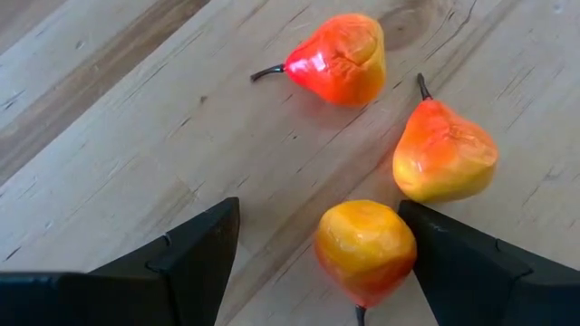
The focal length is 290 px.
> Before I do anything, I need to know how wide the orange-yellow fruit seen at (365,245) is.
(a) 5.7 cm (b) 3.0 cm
(b)
